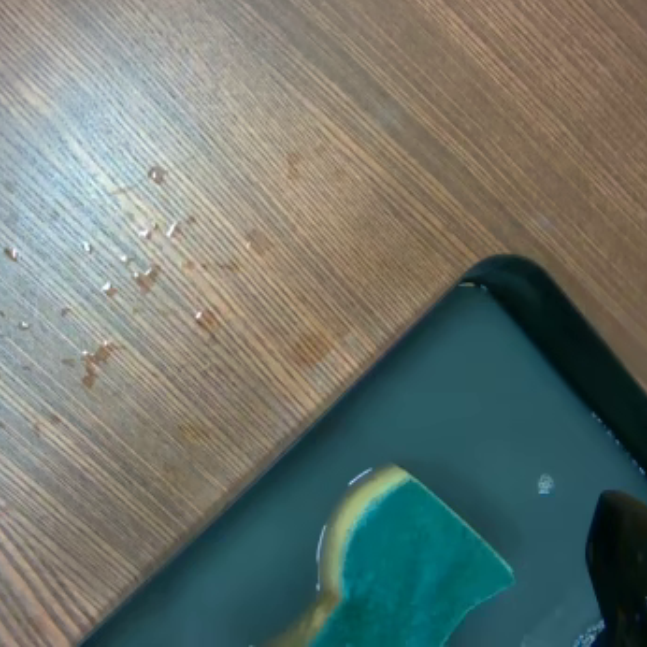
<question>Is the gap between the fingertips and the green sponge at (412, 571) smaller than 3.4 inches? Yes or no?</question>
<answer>no</answer>
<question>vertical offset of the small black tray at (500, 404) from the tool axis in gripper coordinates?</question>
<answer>down by 3.7 inches</answer>
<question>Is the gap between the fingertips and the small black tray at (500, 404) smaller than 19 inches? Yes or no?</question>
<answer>yes</answer>
